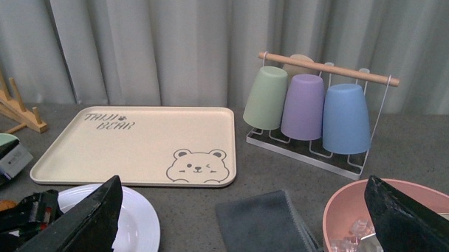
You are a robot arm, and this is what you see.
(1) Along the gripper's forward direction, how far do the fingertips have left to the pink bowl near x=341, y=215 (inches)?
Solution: Approximately 7.6 in.
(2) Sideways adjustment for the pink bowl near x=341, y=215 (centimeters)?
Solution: I'd say 16.2 cm to the right.
